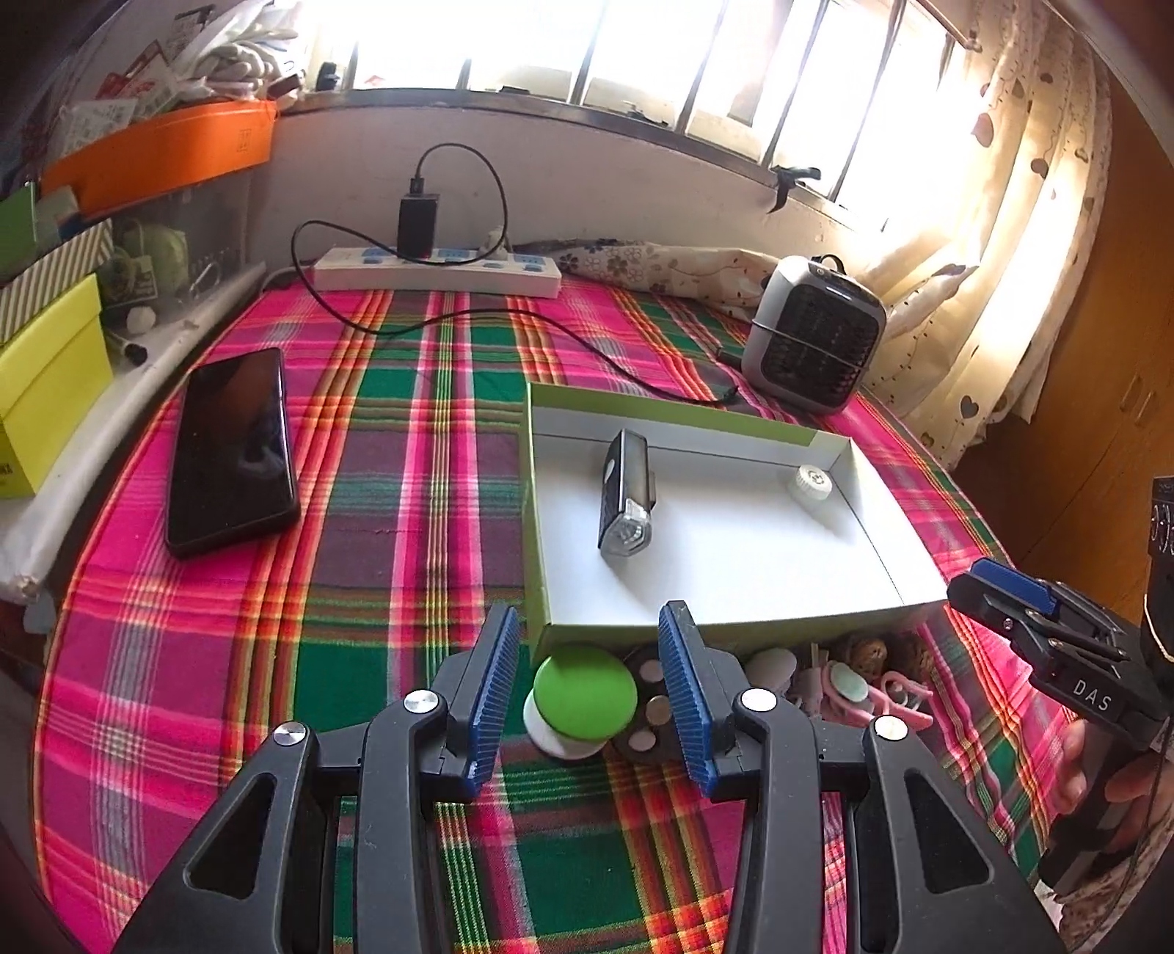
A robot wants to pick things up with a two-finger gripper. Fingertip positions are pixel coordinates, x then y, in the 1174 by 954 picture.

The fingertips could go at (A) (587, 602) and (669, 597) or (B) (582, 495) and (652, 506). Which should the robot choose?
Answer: B

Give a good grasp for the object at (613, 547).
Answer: [[578, 492], [657, 508]]

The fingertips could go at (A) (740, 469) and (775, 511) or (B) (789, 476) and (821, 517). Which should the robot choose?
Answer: B

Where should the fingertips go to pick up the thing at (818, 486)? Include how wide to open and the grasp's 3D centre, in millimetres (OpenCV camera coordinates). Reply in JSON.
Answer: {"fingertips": [[777, 474], [831, 517]], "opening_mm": 48, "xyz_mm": [148, -2, 282]}

